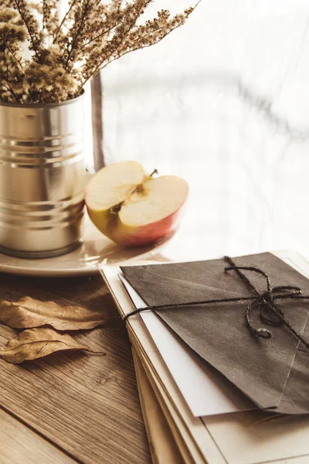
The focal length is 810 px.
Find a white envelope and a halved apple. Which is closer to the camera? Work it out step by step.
White envelope: at (191, 368), depth ≈ 46.0 cm
Halved apple: at (134, 203), depth ≈ 60.7 cm
Compare the depths: 46.0 < 60.7
Closer to the camera: white envelope
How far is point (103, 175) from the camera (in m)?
0.62
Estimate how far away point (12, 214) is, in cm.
58.8
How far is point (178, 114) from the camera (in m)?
0.72
